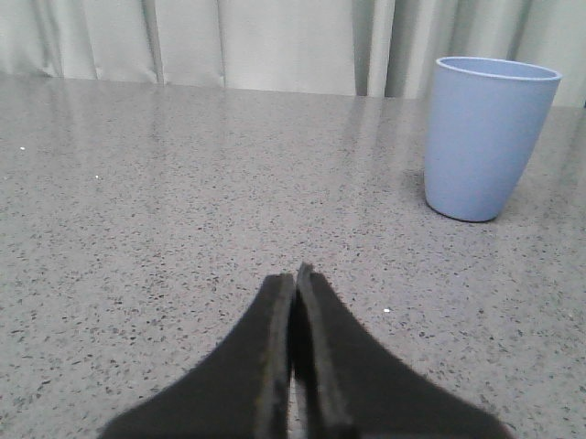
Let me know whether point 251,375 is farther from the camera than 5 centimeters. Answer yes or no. Yes.
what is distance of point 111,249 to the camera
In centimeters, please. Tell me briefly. Point 111,249 lies at roughly 26.6 centimeters from the camera.
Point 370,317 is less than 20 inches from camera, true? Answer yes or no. Yes.
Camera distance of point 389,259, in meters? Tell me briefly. From the viewpoint of this photo, point 389,259 is 0.275 meters away.
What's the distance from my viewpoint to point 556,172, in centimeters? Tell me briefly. In camera coordinates, point 556,172 has a depth of 42.9 centimeters.
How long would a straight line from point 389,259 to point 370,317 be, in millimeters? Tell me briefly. Measured in 3D, the distance from point 389,259 to point 370,317 is 59 millimeters.
